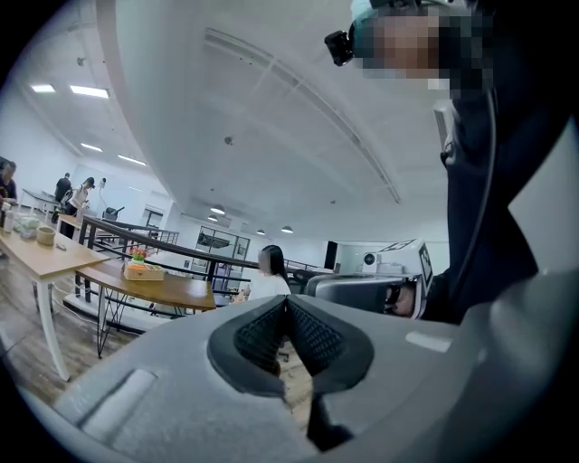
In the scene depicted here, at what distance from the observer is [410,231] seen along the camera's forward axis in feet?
11.71

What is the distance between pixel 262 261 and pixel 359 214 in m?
4.81

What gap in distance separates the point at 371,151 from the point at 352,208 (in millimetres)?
3028

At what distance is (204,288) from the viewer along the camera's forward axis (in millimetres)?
1070

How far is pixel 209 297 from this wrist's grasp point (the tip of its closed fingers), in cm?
111.4

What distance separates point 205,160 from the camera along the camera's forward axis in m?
3.43

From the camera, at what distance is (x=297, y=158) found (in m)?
3.21

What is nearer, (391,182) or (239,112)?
(239,112)

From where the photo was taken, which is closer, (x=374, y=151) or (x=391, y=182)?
(x=374, y=151)

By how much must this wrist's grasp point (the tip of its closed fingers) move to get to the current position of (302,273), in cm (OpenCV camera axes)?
(24.6, 66.1, 202.8)

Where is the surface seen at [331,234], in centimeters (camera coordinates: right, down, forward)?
(205.0, 24.2, 608.9)

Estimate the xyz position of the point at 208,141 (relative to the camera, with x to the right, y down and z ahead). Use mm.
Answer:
(-1948, -2195, 2789)

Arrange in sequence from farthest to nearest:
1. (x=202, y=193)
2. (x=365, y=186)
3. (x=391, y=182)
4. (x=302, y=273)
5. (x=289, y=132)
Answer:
(x=202, y=193), (x=365, y=186), (x=391, y=182), (x=289, y=132), (x=302, y=273)

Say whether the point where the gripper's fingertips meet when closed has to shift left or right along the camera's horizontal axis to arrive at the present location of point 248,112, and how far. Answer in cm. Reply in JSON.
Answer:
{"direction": "left", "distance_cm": 76.1}

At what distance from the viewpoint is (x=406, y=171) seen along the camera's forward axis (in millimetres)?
2530

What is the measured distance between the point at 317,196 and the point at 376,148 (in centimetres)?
258.2

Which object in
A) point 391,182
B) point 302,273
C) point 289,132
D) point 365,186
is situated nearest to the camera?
point 302,273

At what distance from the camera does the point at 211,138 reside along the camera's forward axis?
2.72 m

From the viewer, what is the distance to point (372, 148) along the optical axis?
225.6cm

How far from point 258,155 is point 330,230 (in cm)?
439.6

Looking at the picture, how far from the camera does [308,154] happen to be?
3.01 m

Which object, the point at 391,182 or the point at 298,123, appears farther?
the point at 391,182

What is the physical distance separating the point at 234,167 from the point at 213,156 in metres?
0.70

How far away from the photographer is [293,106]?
1.94m

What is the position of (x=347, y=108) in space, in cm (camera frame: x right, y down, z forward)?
(96.9, -191.7, 164.4)

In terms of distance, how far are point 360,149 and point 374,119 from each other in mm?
708

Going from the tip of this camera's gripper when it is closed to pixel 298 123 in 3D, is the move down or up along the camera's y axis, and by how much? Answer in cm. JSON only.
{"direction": "up", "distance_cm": 213.1}
